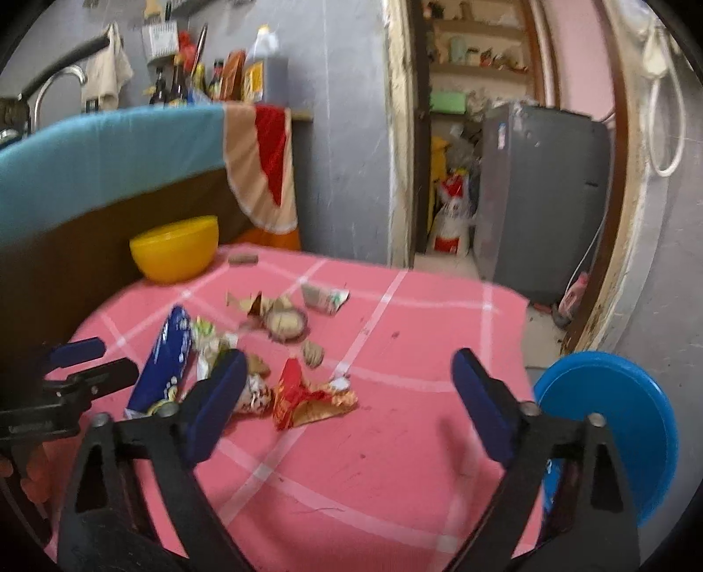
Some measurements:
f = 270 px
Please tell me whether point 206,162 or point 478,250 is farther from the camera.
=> Point 478,250.
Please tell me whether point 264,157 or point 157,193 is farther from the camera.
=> Point 264,157.
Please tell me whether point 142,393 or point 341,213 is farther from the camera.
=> Point 341,213.
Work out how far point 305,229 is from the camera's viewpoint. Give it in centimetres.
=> 78.1 cm.
